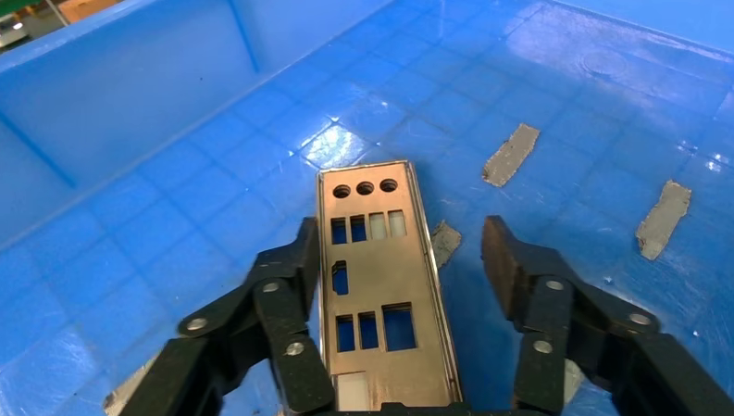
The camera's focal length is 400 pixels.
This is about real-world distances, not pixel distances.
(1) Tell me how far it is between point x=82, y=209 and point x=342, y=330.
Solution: 17.3 cm
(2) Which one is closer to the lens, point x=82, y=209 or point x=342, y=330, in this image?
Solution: Point x=342, y=330
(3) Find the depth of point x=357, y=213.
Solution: 19.4 cm
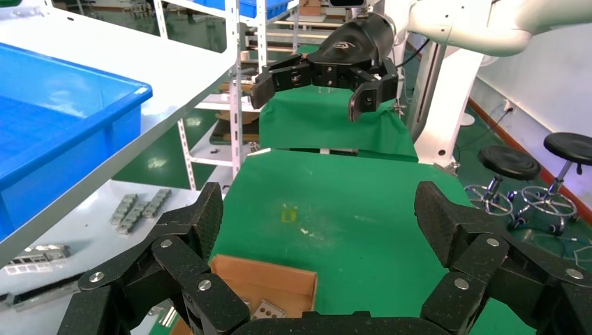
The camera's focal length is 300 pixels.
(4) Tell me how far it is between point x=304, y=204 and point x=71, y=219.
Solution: 61.8 cm
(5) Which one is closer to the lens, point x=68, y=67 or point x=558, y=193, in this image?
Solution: Point x=68, y=67
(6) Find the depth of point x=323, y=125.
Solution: 146.6 cm
